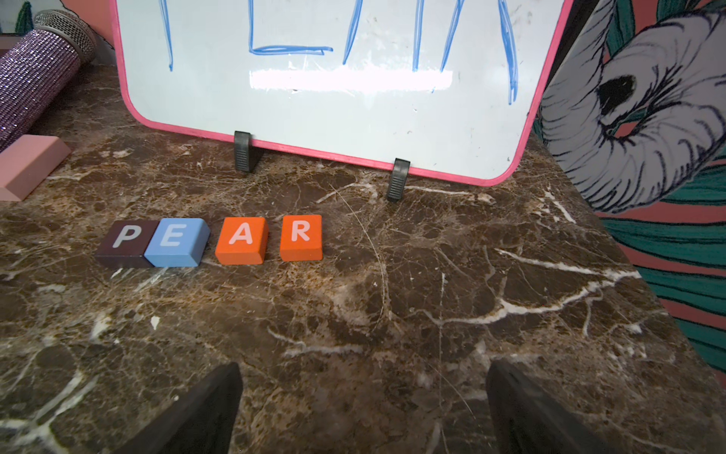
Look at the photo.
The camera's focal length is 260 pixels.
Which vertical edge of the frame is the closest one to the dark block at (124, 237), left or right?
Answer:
left
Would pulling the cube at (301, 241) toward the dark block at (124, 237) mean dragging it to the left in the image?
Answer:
yes
